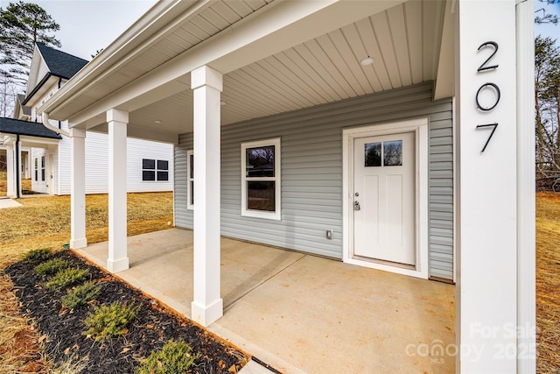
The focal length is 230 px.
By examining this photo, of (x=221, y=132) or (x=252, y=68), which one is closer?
(x=252, y=68)

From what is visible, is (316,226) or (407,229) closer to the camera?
(407,229)

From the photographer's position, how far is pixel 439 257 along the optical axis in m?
2.95

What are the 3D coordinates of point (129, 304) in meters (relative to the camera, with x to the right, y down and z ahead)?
(-1.63, 1.27, 2.44)

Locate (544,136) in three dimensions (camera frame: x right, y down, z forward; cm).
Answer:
(413, -79, 353)

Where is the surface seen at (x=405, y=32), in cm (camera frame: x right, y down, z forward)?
(110, -135, 198)

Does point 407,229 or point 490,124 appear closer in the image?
point 490,124

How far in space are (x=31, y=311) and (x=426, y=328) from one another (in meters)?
3.91

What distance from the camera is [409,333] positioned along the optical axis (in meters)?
1.95

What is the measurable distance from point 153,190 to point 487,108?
44.1 ft

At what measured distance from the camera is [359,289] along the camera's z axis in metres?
2.73

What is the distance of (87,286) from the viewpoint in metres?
2.63

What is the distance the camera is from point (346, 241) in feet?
11.8

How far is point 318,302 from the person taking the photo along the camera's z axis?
245 centimetres

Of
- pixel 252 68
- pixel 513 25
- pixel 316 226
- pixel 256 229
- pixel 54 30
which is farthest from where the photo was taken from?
pixel 54 30

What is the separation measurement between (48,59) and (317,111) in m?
12.3

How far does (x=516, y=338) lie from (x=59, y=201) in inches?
451

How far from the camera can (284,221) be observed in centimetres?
430

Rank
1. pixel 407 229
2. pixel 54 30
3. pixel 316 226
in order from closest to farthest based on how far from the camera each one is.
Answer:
1. pixel 407 229
2. pixel 316 226
3. pixel 54 30

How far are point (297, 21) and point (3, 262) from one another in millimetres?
5625

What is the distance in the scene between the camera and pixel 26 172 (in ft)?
53.4

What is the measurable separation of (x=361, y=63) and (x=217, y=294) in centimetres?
285

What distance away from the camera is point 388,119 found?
3.25m
